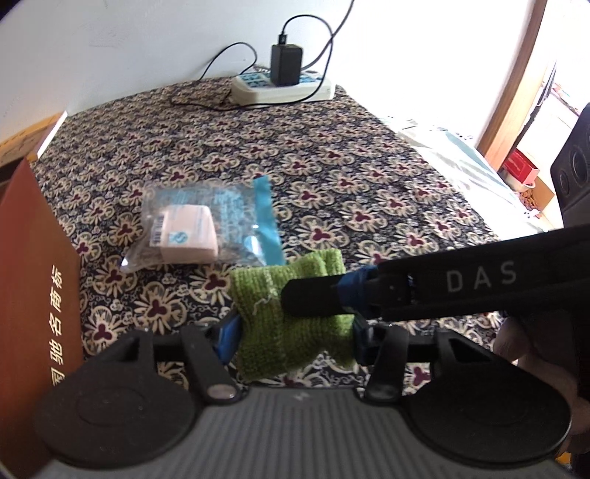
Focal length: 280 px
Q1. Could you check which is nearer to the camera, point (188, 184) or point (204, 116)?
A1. Point (188, 184)

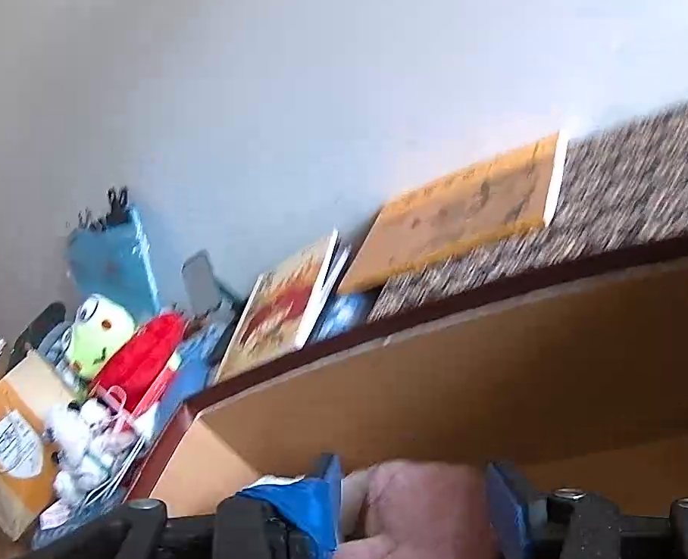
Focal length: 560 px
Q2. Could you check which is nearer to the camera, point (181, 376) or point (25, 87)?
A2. Point (181, 376)

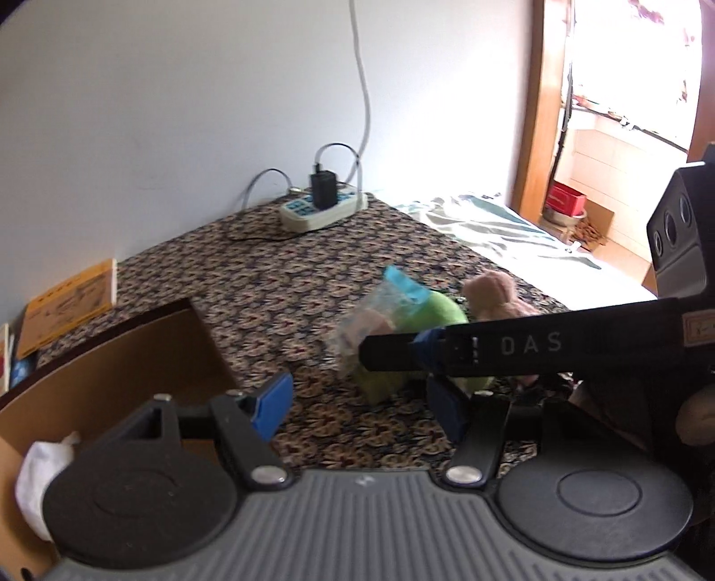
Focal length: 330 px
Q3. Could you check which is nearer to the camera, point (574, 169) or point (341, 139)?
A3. Point (341, 139)

